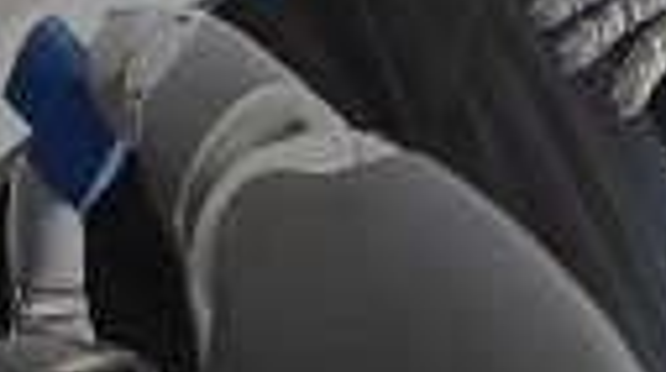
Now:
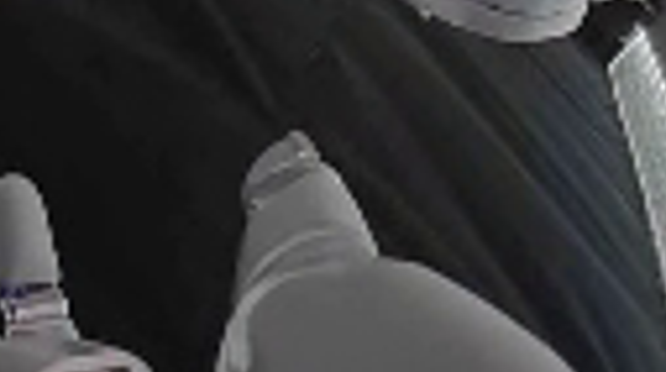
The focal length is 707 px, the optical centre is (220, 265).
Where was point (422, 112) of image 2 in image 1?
[532, 180]
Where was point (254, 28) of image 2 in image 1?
[400, 55]
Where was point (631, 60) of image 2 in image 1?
out of view
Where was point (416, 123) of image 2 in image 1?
[527, 190]
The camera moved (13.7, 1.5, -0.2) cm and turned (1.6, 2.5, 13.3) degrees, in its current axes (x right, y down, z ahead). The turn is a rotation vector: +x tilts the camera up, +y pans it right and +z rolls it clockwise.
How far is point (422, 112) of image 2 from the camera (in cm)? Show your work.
Match in image 1: (532, 180)
Lens distortion: too large to triangulate
Estimated depth ≈ 156.9 cm
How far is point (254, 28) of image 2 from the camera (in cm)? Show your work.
Match in image 1: (400, 55)
Lens distortion: too large to triangulate
Estimated depth ≈ 127.4 cm
